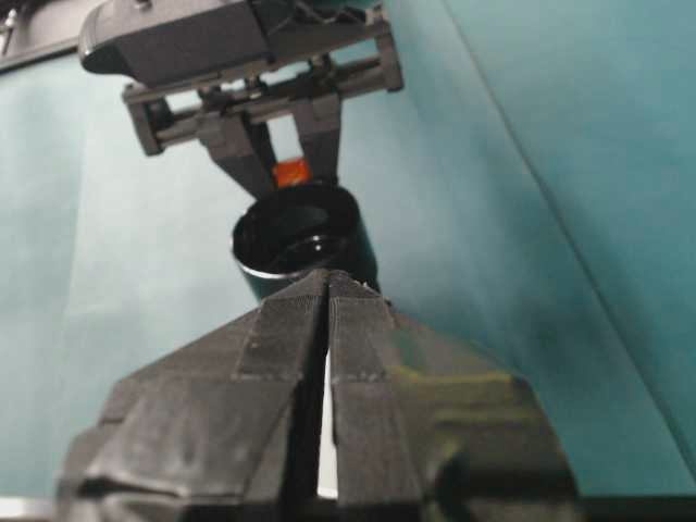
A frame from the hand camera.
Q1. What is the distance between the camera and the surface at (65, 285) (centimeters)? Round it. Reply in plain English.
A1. The camera is separated from the surface at (65, 285) by 50 centimeters.

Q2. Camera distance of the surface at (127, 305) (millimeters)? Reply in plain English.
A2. From where the picture was taken, the surface at (127, 305) is about 475 millimeters away.

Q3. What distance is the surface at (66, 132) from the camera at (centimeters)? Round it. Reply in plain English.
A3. The surface at (66, 132) has a depth from the camera of 64 centimeters.

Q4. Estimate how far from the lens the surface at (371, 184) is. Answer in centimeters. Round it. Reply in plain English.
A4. The camera is separated from the surface at (371, 184) by 50 centimeters.

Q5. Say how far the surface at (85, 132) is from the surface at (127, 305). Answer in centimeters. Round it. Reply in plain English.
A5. The real-world distance between the surface at (85, 132) and the surface at (127, 305) is approximately 24 centimeters.

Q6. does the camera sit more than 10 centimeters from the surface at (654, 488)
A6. Yes.

